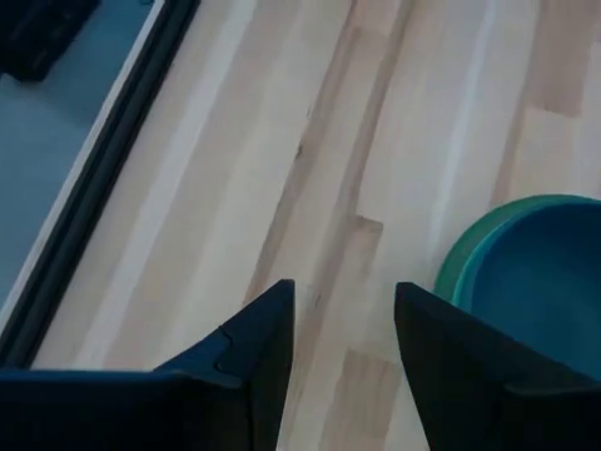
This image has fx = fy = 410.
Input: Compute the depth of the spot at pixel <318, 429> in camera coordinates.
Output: 11.6in.
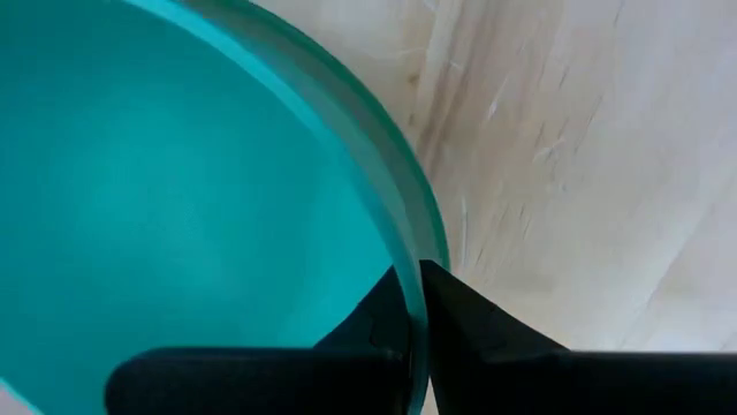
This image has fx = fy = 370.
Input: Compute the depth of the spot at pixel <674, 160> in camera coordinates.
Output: 6.0in.
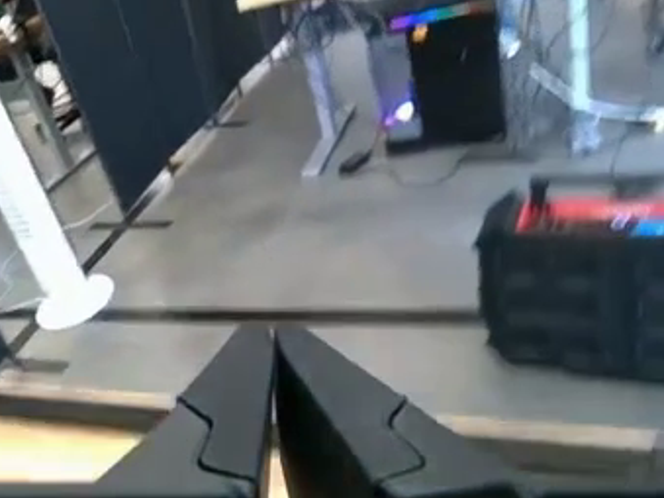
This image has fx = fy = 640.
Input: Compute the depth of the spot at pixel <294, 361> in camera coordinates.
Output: 3.4in.
